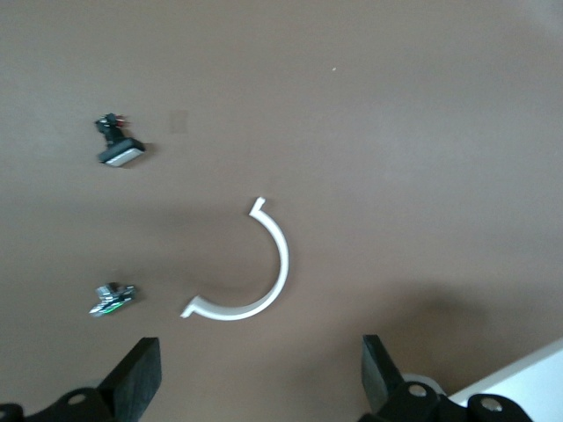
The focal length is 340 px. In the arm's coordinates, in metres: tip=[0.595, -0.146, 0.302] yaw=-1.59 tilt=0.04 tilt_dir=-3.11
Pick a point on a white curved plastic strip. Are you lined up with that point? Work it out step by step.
White curved plastic strip: at (283, 269)
Where the gripper would land: (276, 232)
Offset right in the image ≈ 0.009 m
Offset up in the image ≈ -0.051 m
Image right, in the arm's axes = (cos(yaw), sin(yaw)) = (cos(-1.59), sin(-1.59)) = (-0.019, -1.000)
Image up, in the arm's axes = (-sin(yaw), cos(yaw)) = (1.000, -0.019)
Move = offset right · image right + offset up · image up = 0.009 · (-0.019, -1.000) + (-0.051) · (1.000, -0.019) = (-0.051, -0.008) m
Goal = tip + move = (0.595, -0.146) + (-0.051, -0.008) = (0.544, -0.154) m
Length of the move = √((-0.051)² + (-0.008)²) = 0.052 m
Lined up (within 0.02 m)? 0.052 ≥ 0.02, so no
